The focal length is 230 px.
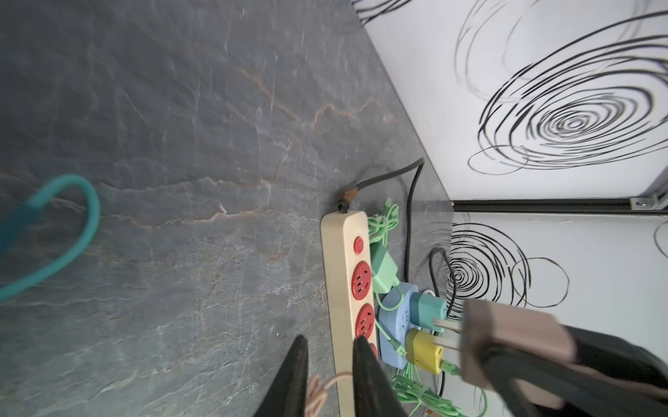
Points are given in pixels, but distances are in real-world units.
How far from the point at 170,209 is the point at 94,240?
1.31 inches

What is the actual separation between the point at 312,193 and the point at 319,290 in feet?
0.302

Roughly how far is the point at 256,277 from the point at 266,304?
0.075ft

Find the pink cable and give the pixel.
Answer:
[317,391]

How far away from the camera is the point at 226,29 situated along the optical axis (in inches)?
6.15

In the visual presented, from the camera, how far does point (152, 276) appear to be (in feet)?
0.413

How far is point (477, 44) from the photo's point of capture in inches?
13.06

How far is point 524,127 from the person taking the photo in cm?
44.5

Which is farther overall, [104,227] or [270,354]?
[270,354]

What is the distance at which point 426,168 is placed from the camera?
0.509m

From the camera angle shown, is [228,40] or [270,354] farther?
[270,354]

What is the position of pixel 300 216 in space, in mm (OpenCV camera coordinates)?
(-28, 4, 212)

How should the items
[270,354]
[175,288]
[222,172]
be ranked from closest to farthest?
1. [175,288]
2. [222,172]
3. [270,354]

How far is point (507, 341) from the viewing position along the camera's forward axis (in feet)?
0.383

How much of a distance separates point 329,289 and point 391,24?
347 mm

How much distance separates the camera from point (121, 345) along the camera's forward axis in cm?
11.6

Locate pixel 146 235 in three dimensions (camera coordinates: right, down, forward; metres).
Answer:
(-0.098, 0.012, 0.124)

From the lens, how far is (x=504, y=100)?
1.325ft
